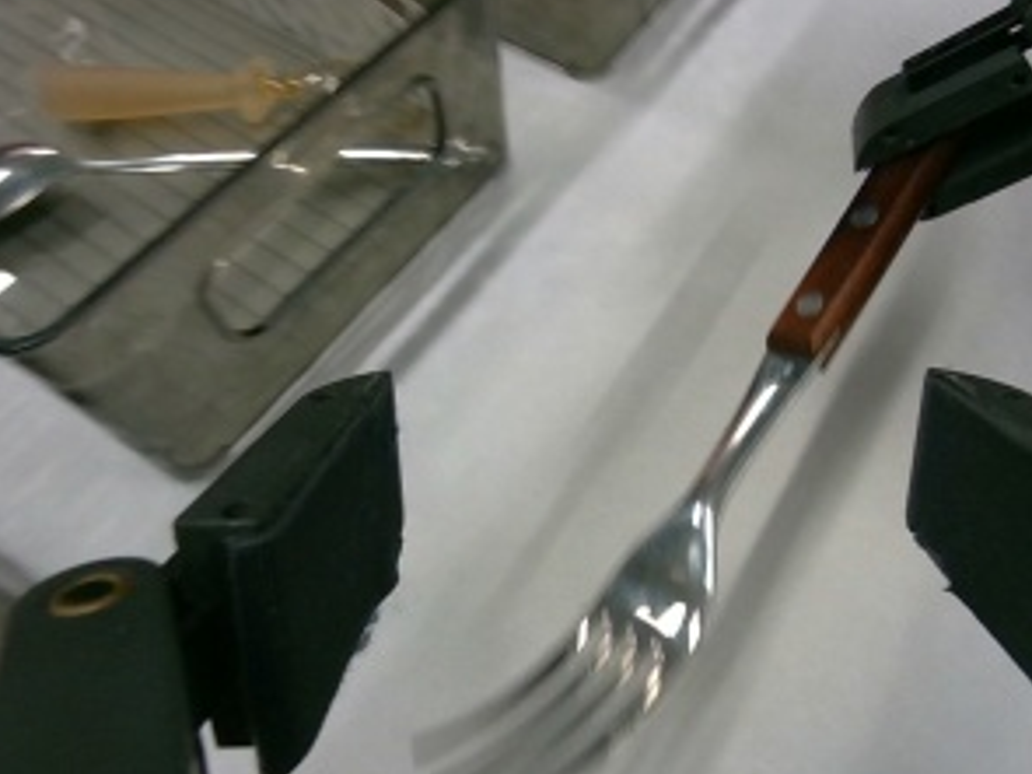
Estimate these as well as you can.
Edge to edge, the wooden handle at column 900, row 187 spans 1.4cm.
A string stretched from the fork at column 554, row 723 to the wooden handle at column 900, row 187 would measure 15.0cm.
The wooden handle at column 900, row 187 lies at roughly 17.3cm from the camera.
